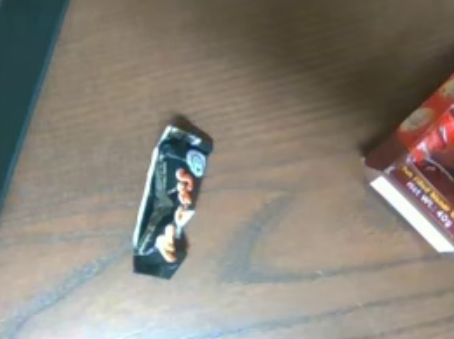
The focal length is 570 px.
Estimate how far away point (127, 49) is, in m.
0.350
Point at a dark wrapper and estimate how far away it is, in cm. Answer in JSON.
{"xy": [176, 174], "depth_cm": 31.3}
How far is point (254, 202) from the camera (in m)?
0.333
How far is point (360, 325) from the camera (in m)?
0.321
